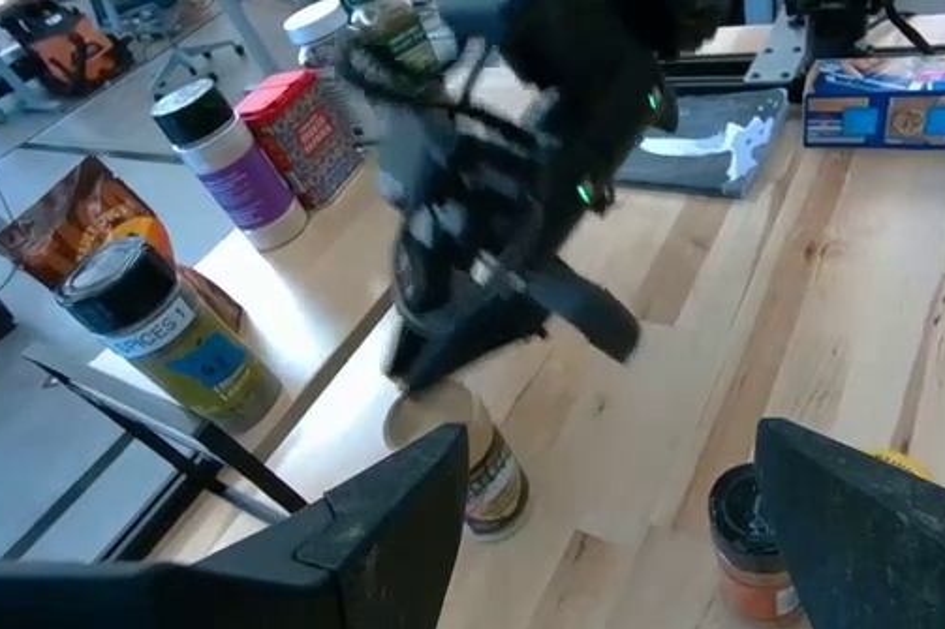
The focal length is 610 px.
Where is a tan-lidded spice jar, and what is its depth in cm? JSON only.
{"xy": [446, 404], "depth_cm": 34.0}
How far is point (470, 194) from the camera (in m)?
0.28
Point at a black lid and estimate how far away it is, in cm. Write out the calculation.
Pixel: (117, 288)
Edge pixels: (82, 321), (154, 250)
Apparent span = √((154 - 82)² + (321 - 250)²) = 101 px
Real span ≈ 4.1 cm
Depth = focal length · real span / apparent span = 610 · 4.1 / 101 = 24.8 cm
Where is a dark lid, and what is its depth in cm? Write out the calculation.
Pixel: (743, 536)
Edge pixels: (725, 474), (754, 571)
Apparent span = √((754 - 725)² + (571 - 474)²) = 101 px
Real span ≈ 4.3 cm
Depth = focal length · real span / apparent span = 610 · 4.3 / 101 = 26.0 cm
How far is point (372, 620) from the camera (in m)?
0.07
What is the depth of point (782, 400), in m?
0.42
